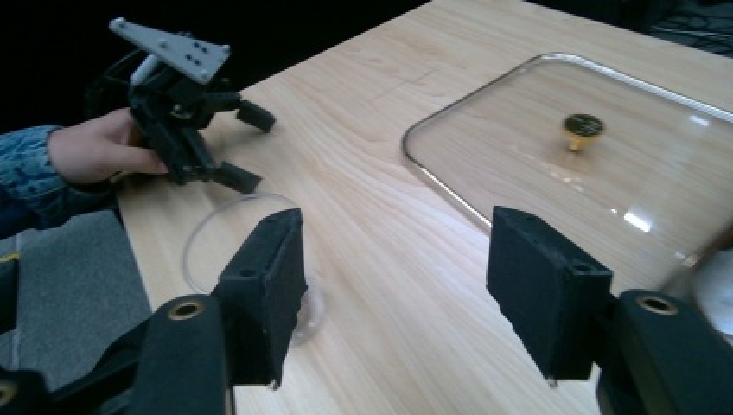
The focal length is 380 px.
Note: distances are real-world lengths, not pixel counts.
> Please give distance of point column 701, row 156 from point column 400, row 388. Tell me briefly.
approx 315 millimeters
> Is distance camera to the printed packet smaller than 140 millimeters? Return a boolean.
I can't answer that: there isn't a printed packet in the photo.
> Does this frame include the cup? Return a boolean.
True
